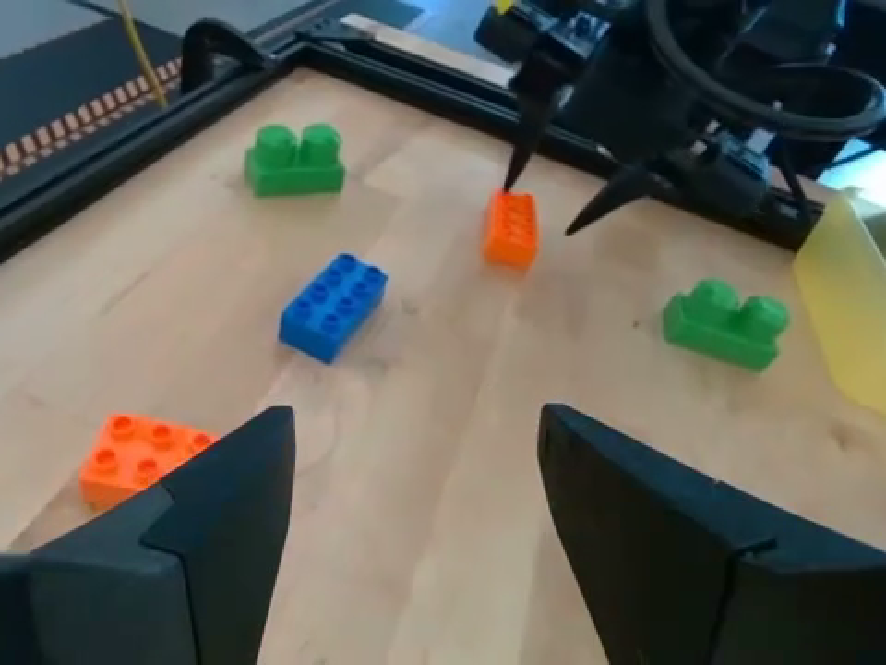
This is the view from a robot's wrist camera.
Input: A horizontal scan of the image sees the orange block at (512, 222) before the green block at (730, 331). At which edge, right or left, does the scan finish?
Output: right
Input: Always grabbing the rightmost remaining item in view, which of the orange block at (512, 222) or the green block at (730, 331) gets picked second?
Output: the orange block
